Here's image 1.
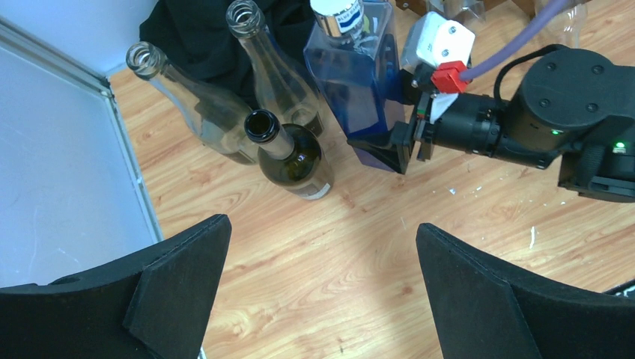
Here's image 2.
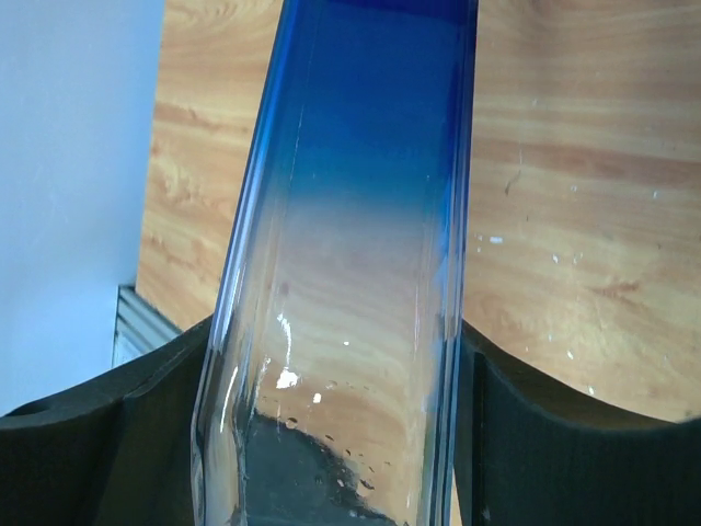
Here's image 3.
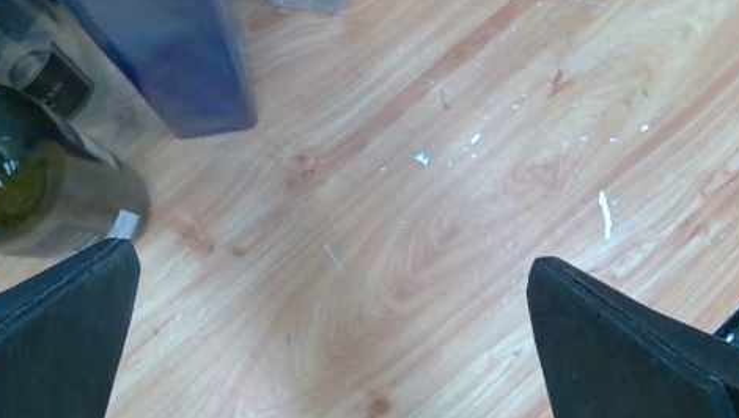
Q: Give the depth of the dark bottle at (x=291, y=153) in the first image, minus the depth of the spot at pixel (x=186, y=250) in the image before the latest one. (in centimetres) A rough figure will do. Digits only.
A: -23
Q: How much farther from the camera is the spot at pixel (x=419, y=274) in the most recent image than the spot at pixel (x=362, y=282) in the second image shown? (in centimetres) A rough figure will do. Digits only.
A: 36
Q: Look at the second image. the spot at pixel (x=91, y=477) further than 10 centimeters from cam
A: no
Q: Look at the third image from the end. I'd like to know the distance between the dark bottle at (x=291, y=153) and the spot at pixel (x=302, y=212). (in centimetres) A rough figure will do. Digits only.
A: 22
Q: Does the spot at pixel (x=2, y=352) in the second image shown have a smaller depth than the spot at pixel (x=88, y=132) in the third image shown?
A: no
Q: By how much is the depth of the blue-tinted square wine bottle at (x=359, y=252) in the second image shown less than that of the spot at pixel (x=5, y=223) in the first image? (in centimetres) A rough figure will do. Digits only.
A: 25
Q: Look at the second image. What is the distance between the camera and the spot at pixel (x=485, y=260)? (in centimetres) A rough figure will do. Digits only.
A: 30
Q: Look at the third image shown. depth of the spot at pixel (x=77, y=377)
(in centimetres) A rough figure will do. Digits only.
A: 12
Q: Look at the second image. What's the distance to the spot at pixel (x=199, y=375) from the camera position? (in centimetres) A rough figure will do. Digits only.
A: 11
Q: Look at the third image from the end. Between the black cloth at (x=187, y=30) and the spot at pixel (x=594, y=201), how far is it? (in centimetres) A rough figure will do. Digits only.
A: 68
